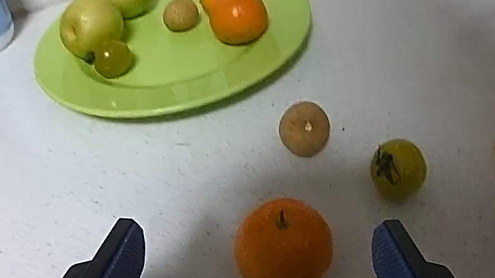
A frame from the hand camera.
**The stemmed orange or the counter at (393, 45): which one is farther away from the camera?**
The counter.

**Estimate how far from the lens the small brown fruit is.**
20.5 centimeters.

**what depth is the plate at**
25.8 centimeters.

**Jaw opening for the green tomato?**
2.8 centimeters.

